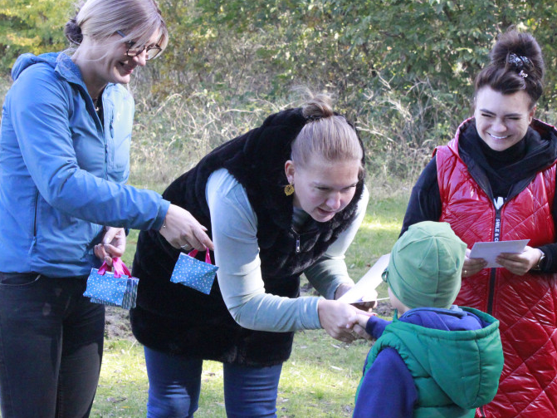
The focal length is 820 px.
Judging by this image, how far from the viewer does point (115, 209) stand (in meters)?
2.46

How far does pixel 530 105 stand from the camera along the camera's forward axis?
2938 mm

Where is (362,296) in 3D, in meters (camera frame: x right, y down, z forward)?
(0.26, 0.28, 2.58)

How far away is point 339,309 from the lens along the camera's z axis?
2.45 metres

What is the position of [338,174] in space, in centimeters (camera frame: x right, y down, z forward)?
(18, -10, 248)

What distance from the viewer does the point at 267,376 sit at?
2899 millimetres

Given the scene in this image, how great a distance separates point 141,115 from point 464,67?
5.86m

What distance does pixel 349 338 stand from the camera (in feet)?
8.20

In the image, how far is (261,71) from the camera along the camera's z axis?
17317 millimetres

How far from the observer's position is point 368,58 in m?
14.6

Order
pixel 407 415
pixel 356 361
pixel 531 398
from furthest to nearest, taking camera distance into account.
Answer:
pixel 356 361 > pixel 531 398 > pixel 407 415

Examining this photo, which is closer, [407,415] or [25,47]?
[407,415]

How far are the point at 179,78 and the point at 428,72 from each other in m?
6.37

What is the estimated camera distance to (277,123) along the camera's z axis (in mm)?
2601

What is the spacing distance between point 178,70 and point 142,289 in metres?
15.1

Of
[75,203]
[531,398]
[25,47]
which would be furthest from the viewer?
[25,47]

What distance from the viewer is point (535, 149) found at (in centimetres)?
292

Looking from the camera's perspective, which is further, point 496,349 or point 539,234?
point 539,234

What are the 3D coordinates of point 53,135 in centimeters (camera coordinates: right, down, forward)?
(-67, -22, 244)

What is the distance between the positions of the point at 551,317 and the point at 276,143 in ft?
3.99

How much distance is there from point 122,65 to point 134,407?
275 centimetres

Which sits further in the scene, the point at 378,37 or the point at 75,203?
the point at 378,37

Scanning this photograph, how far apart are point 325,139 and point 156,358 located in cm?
101
